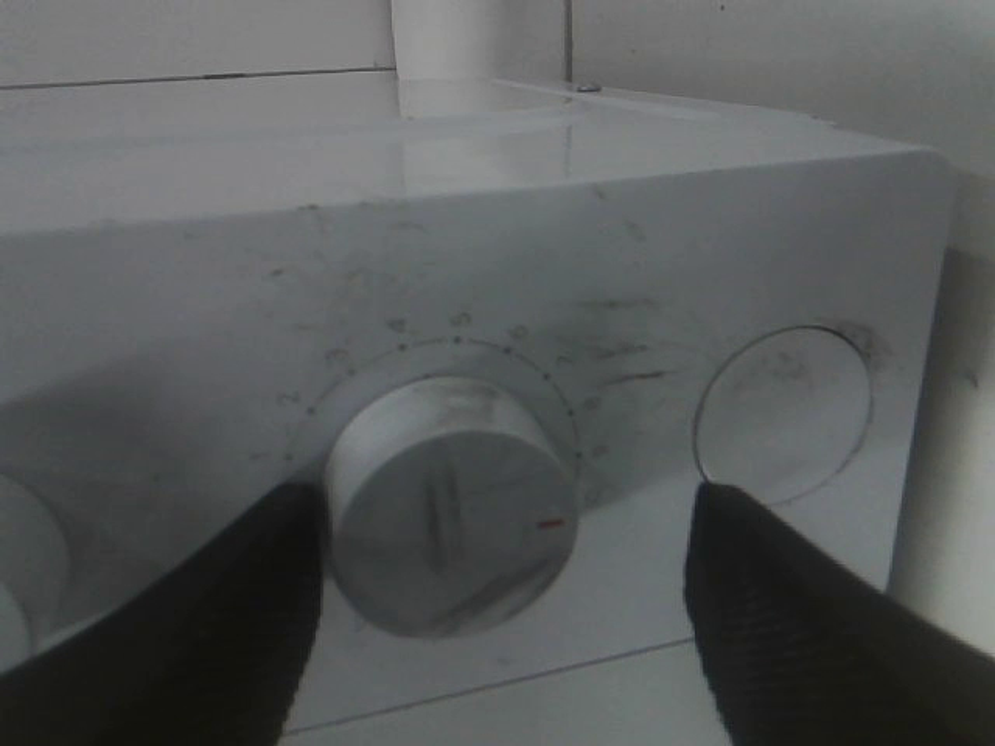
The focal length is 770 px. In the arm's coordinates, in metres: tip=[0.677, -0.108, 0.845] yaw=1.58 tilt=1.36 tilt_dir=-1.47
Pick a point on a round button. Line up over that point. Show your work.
Round button: pixel (778, 411)
Spot straight below the gripper: (498, 545)
Error right in the image ~ -0.013 m (measured in the arm's xy plane; from this camera angle, the point appears right of the landing spot)
Error up in the image ~ 0.011 m
Image right, in the arm's axes = (cos(yaw), sin(yaw)) = (cos(1.58), sin(1.58)) = (-0.009, 1.000)
Image up, in the arm's axes = (-sin(yaw), cos(yaw)) = (-1.000, -0.009)
Move = error right * image right + error up * image up = -0.013 * (-0.009, 1.000) + 0.011 * (-1.000, -0.009) = (-0.011, -0.013) m
Target = tip + move = (0.677, -0.108) + (-0.011, -0.013) = (0.666, -0.121) m
Distance to move = sqrt((-0.011)**2 + (-0.013)**2) = 0.017 m
Already lined up (within 0.02 m)? 0.017 < 0.02, so yes
